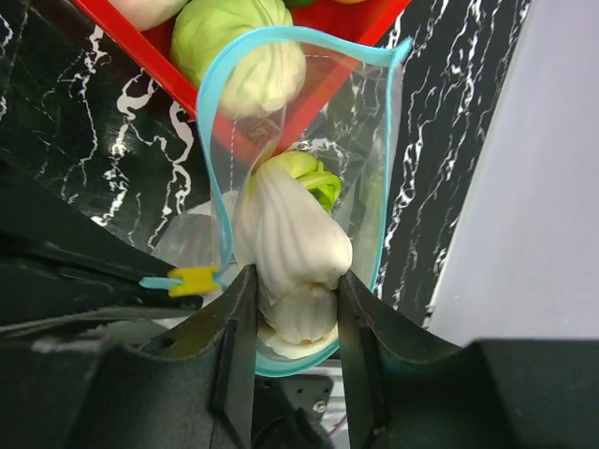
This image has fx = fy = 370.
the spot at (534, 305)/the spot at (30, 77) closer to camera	the spot at (30, 77)
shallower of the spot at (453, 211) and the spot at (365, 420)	the spot at (365, 420)
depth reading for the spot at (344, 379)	4.8 in
